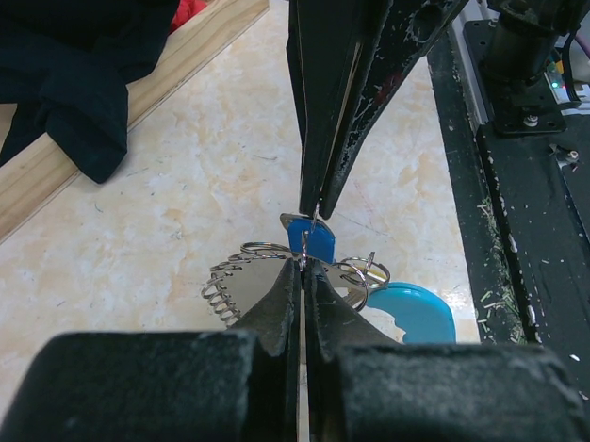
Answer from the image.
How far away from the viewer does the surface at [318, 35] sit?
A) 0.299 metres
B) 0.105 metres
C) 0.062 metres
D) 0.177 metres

B)

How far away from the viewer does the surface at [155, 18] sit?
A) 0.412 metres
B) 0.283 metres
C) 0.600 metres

A)

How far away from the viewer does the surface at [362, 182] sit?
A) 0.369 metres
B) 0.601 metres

A)

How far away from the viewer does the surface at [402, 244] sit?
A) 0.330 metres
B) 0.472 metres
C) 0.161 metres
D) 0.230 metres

A)

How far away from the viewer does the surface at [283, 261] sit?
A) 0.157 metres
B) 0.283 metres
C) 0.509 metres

A)

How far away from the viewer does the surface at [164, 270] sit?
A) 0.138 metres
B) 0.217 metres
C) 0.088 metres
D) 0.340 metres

D)

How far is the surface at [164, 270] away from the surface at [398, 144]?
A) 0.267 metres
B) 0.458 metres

A)

